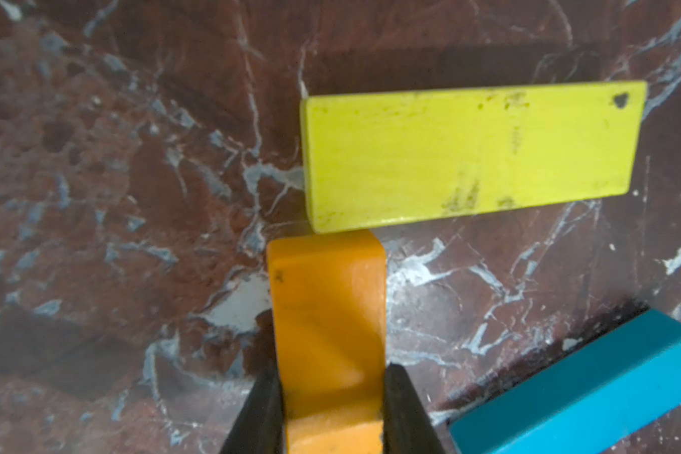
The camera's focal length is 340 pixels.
So if I just push forward from here, do I pass within 3.9 centimeters of the yellow bar at [431, 154]? Answer yes or no.
=> no
Is the tool tip closer to the teal bar at [602, 392] or the orange block at [327, 271]?
=> The orange block is the closer one.
Please tell me the depth of the yellow bar at [431, 154] as seen from the camera.
=> It's roughly 7.9 centimeters from the lens.
